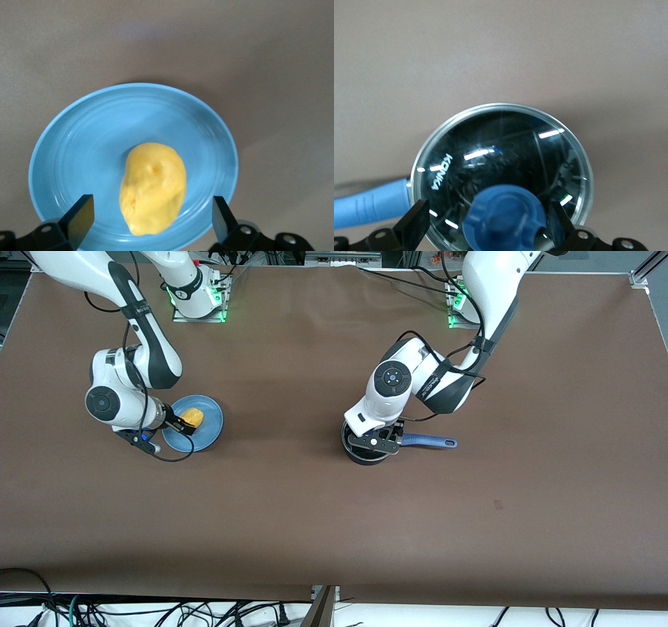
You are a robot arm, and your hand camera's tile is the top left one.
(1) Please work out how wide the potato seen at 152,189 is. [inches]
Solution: 2.4 in
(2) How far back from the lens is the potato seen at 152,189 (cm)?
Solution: 17.7 cm
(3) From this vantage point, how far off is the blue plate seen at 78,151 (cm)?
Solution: 19.5 cm
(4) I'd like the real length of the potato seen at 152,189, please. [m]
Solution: 0.087 m
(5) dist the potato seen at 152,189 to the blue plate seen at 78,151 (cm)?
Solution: 8.1 cm
